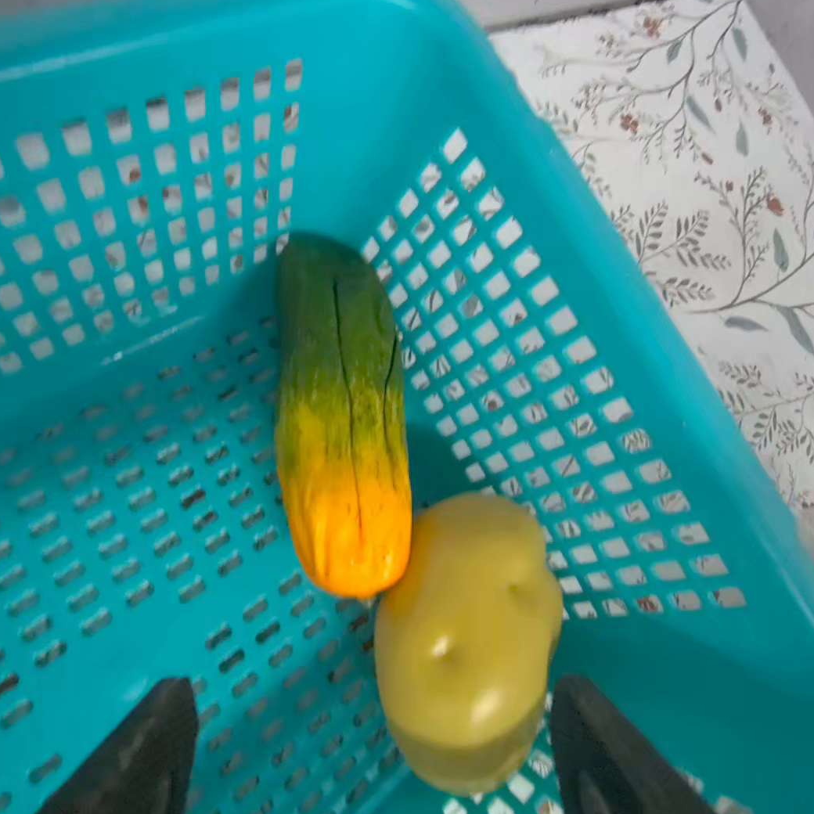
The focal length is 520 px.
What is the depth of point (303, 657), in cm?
19.8
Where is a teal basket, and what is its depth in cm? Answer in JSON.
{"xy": [32, 77], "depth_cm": 11.4}
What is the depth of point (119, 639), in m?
0.180
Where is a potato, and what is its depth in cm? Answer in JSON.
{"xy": [467, 646], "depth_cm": 16.6}
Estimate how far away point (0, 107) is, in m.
0.115
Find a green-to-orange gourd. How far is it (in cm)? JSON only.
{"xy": [345, 419], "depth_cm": 17.8}
